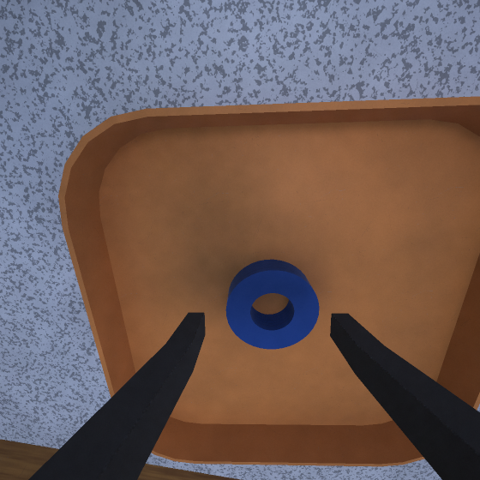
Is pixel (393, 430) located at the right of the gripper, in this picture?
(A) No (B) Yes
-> (B) Yes
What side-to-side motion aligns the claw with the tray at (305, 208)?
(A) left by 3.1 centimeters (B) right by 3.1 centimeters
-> (B) right by 3.1 centimeters
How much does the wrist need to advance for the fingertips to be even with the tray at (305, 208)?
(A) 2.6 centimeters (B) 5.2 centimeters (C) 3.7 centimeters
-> (B) 5.2 centimeters
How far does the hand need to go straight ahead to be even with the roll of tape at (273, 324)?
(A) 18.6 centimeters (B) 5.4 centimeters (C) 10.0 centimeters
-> (B) 5.4 centimeters
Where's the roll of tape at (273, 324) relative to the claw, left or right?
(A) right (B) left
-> (A) right
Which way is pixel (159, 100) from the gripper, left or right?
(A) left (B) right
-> (A) left
